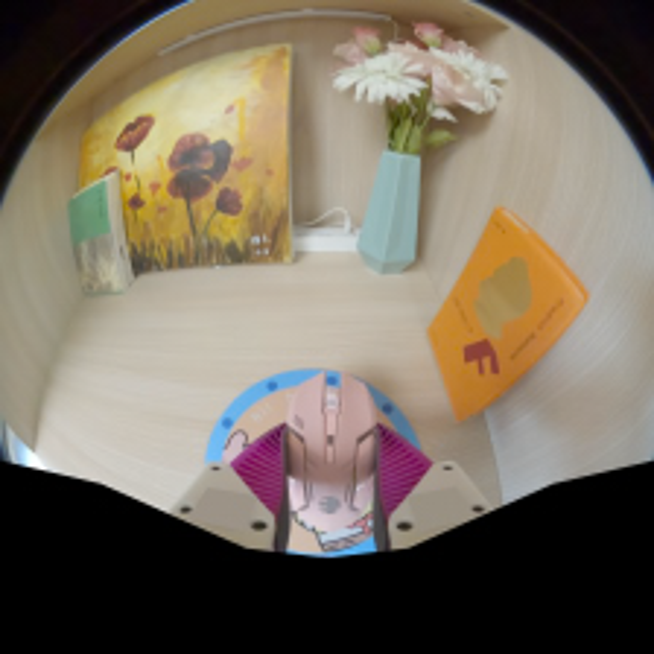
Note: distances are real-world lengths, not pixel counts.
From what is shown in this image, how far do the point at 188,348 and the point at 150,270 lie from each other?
23.5 centimetres

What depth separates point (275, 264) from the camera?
41.9cm

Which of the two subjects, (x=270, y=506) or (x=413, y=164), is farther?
(x=413, y=164)

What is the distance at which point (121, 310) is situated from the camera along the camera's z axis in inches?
13.45

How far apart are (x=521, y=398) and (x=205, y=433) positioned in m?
0.32

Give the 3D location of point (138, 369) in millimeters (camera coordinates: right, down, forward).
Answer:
(-255, 58, 271)

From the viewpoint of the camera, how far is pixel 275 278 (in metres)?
0.40

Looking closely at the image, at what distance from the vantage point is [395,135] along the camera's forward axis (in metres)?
0.25

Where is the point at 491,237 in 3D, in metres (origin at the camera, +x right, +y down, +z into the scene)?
(0.155, -0.083, 0.193)

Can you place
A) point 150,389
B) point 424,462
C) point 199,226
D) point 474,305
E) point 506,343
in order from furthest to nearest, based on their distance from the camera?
point 199,226, point 150,389, point 474,305, point 506,343, point 424,462

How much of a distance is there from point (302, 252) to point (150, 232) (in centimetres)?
29.2

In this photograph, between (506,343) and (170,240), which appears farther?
(170,240)

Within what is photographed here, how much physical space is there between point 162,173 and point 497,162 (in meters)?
0.48

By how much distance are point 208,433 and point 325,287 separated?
10.23 inches

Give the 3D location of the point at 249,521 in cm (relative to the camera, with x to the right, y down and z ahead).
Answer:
(-2.6, 6.5, 6.3)

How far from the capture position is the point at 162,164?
0.932 feet

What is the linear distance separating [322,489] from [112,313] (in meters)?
0.46

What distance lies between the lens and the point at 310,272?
1.334 ft

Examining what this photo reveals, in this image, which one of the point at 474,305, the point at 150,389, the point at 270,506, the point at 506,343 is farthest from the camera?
the point at 150,389

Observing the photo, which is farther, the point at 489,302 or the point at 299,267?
the point at 299,267

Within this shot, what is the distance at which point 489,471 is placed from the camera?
19.9 centimetres

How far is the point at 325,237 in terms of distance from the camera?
0.43 meters

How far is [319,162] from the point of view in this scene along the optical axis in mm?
380
